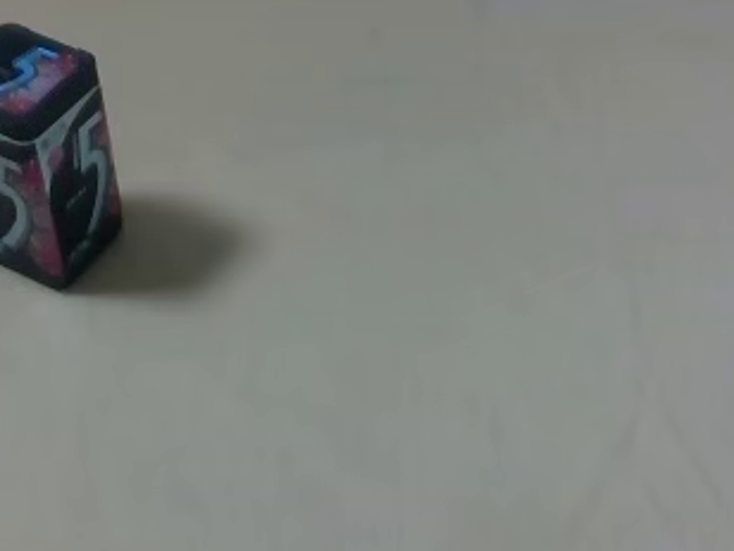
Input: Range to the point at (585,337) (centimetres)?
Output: 49.3 cm
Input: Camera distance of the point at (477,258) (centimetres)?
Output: 52.0 cm
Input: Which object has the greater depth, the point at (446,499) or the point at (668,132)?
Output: the point at (668,132)
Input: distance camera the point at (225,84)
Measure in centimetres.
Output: 59.0 cm
